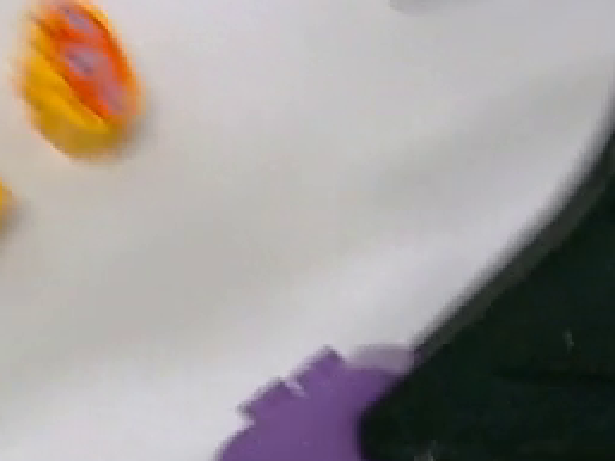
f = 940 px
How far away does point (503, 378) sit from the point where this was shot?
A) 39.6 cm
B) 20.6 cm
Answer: B
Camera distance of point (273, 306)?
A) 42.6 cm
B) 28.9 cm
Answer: A
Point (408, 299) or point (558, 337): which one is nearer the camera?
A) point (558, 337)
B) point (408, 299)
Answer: A
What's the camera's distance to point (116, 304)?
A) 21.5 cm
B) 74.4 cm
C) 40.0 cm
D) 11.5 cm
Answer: C
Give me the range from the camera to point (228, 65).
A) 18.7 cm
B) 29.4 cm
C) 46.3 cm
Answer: C
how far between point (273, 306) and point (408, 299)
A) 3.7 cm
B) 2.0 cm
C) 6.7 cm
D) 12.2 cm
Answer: C
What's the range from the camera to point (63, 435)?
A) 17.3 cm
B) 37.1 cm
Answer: B
